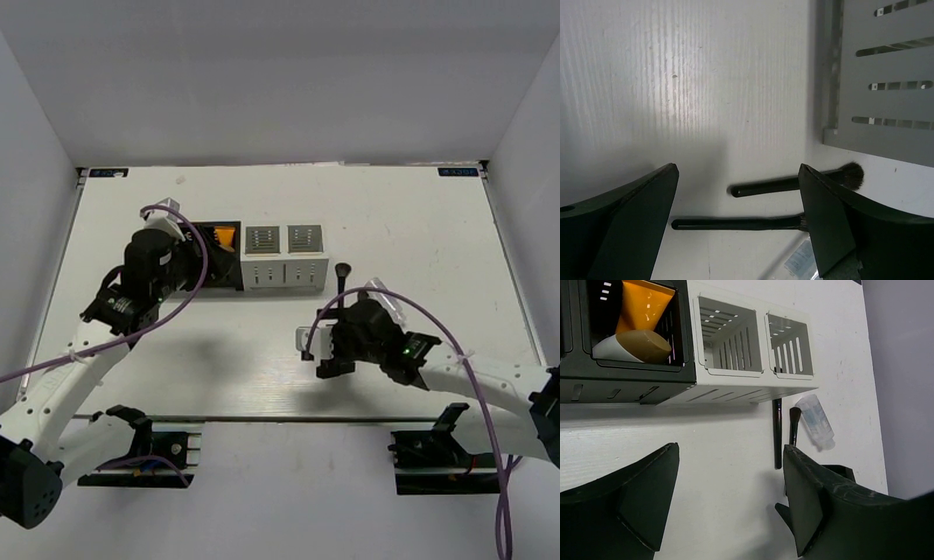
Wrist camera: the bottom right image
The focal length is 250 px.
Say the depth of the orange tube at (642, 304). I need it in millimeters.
224 millimeters
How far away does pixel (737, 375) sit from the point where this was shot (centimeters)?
26.4 centimeters
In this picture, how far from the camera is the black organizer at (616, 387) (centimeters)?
21.4 centimeters
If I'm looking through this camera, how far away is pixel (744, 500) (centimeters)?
41.2 centimeters
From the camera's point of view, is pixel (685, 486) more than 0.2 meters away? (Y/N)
Y
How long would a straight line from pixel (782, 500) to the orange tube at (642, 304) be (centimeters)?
38.4 centimeters
